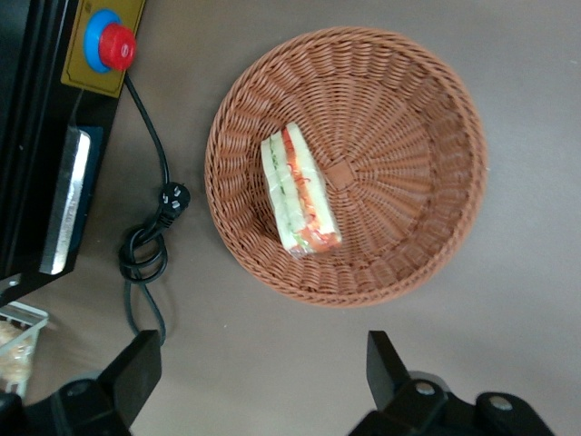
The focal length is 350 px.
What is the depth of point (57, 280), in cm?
47.2
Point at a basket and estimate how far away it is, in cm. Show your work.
Position in the image: (386, 117)
Edge pixels: (205, 167), (485, 167)
Span in pixels = 485 - 205 = 280 px
Real span ≈ 28.9 cm
Depth = focal length × real span / span in pixels = 350 × 28.9 / 280 = 36.1 cm
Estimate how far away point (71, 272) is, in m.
0.467
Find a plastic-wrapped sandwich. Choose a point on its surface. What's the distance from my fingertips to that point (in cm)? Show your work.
Where the fingertips would meet: at (266, 335), depth ≈ 16.3 cm
Plastic-wrapped sandwich: at (305, 220), depth ≈ 31.7 cm
Forward = object depth - fingertip depth = 31.7 - 16.3 = 15.4 cm
Right of the fingertips ≈ 2.3 cm
Down from the fingertips ≈ -5.5 cm
Straight-line distance = √(forward² + right² + down²) = √(15.4² + 2.3² + (-5.5)²) = 16.5 cm
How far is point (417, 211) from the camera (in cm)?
41.1
